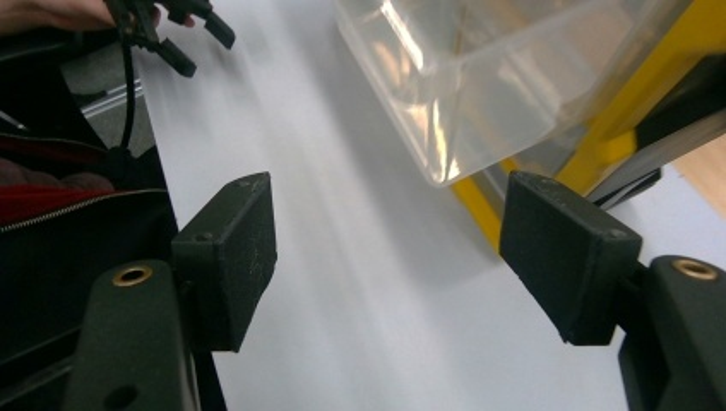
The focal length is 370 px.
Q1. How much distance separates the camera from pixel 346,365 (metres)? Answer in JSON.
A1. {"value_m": 0.335}

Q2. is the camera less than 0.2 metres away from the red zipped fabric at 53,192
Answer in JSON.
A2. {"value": false}

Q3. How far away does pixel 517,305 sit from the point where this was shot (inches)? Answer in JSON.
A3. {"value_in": 13.3}

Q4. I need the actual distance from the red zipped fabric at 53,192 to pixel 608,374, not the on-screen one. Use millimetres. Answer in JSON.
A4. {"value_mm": 534}

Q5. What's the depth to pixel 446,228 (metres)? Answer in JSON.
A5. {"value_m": 0.376}

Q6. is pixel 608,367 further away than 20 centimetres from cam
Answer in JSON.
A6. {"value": true}

